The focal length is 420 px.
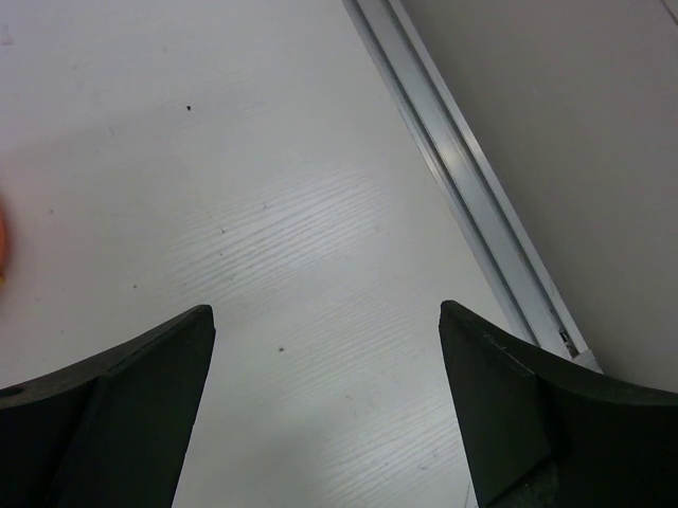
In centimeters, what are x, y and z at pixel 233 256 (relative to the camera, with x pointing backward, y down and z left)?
(-31.8, 0.0, 8.2)

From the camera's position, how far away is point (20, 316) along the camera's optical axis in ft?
0.948

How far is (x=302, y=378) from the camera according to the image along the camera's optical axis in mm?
311

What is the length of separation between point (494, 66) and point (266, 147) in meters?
0.203

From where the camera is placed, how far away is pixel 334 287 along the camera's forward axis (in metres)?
0.326

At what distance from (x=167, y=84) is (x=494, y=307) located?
32.1 centimetres

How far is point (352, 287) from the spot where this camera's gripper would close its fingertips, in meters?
0.180

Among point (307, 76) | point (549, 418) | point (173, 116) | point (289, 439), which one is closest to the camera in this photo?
point (549, 418)

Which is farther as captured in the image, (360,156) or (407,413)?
(360,156)

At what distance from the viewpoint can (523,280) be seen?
1.194ft

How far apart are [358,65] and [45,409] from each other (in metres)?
0.359

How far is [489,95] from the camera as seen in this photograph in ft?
1.212

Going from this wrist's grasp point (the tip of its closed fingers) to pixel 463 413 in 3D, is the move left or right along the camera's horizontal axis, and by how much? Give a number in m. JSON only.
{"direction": "right", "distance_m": 0.040}

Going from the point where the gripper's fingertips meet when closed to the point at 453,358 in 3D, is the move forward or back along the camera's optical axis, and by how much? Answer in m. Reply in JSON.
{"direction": "back", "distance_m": 0.020}

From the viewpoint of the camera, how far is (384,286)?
0.332 meters

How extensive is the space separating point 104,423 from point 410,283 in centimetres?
27.6

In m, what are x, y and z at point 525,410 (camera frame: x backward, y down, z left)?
(-0.079, 0.029, -0.035)

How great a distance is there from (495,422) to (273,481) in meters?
0.250

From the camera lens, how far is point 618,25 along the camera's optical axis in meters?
0.250

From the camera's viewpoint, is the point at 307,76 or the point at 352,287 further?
the point at 307,76

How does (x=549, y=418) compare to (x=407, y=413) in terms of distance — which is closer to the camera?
(x=549, y=418)

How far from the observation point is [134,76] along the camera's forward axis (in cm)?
33.0

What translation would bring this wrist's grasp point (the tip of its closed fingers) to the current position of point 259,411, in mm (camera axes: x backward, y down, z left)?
(-153, 93, 54)

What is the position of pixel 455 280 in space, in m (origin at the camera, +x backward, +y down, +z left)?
(-0.342, 0.020, -0.093)

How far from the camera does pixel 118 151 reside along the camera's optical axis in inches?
12.52

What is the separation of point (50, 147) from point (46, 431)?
1.050 feet

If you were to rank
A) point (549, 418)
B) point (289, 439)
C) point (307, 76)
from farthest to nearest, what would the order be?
point (307, 76) > point (289, 439) > point (549, 418)
